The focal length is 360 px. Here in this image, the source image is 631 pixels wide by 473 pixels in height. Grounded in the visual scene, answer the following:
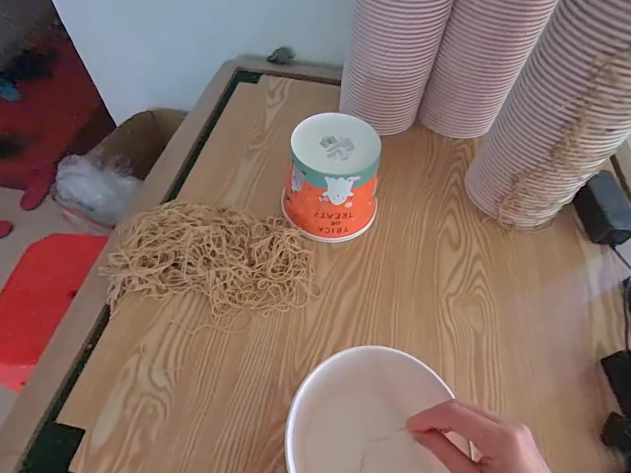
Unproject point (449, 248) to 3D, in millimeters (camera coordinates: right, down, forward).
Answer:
(223, 20, 599)

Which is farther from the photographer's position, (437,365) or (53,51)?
(53,51)

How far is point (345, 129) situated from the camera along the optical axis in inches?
21.56

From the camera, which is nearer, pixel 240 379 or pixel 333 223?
pixel 240 379

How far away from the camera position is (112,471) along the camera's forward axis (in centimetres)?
41.2

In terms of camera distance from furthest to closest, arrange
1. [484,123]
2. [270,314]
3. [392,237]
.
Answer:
[484,123]
[392,237]
[270,314]

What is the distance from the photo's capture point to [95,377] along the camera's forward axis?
46.4 centimetres

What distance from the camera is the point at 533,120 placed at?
0.517 m

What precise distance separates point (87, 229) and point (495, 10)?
39.86 inches

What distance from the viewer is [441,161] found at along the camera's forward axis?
724mm

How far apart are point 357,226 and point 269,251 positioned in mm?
147

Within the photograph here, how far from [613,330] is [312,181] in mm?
491

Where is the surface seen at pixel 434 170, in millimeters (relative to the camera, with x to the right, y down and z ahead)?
(235, -130, 712)

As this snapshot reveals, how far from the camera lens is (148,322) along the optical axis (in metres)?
0.508

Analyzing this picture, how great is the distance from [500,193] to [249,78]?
59.9cm

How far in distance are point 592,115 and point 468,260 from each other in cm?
25.4

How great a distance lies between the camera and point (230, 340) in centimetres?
49.7

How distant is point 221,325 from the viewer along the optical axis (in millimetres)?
509

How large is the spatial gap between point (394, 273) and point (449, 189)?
0.222 metres

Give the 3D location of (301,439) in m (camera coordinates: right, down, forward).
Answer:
(-0.016, 0.227, 0.404)

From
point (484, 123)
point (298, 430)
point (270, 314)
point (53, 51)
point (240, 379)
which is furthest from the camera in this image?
point (53, 51)

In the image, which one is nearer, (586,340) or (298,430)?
(298,430)

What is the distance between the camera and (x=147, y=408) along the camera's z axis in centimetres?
44.7
